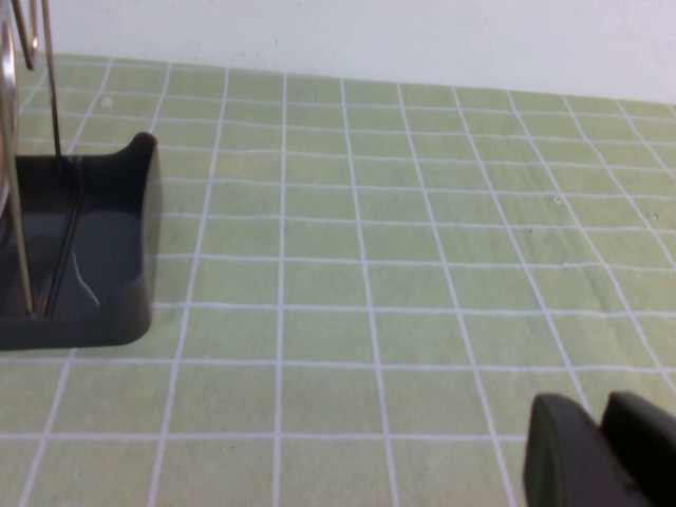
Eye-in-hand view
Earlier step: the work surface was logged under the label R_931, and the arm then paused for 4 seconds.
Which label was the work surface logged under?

R_931

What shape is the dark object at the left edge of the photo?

It is a boxy, open-topped shape with a rounded corner and a raised back corner.

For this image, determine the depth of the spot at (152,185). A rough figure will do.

Approximately 395 millimetres.

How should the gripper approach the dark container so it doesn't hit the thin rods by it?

From the right side, slowly

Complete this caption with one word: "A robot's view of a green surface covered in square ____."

Tiles

